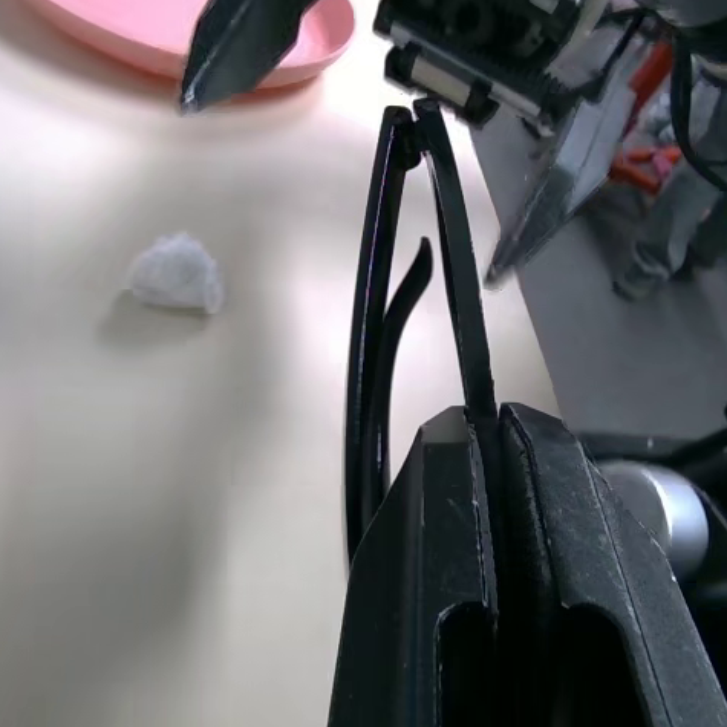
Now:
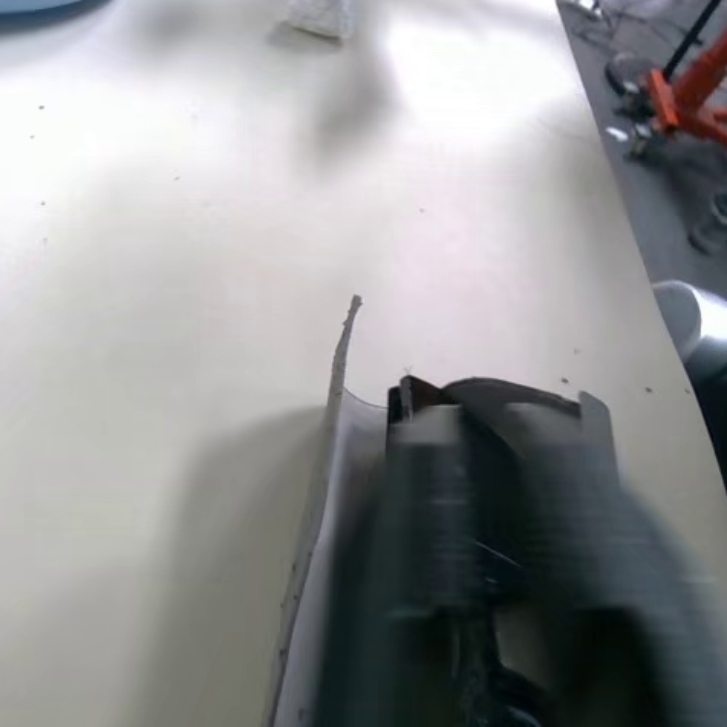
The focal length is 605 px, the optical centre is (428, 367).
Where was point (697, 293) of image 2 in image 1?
[655, 477]
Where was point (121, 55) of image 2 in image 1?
out of view
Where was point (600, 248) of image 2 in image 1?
hidden
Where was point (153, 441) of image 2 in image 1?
out of view
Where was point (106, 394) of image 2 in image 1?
out of view
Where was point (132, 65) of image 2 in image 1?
out of view
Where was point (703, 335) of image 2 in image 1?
[666, 534]
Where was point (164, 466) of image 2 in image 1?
out of view
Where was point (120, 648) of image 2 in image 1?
out of view
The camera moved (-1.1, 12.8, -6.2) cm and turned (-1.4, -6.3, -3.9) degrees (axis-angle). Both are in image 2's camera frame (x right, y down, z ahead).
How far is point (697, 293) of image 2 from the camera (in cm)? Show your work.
Match in image 1: (655, 477)
Lens distortion: small
Corrected for the turn = (655, 477) rotated by (1.4, 6.3, 3.9) degrees = (725, 485)
Shift in y = 485 - 293 = 192 px
Pixels from centre = 485 - 367 = 118 px
Depth = (focal length · move down - pixels from centre · move ahead) / shift = (605 · 12.8 - 118 · (-6.2)) / 192 = (7744 - (-731.6)) / 192 = 8475.6 / 192 = 44.1 cm
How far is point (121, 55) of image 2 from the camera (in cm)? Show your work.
Match in image 1: out of view, so can't triangulate
Depth ≈ 23.7 cm
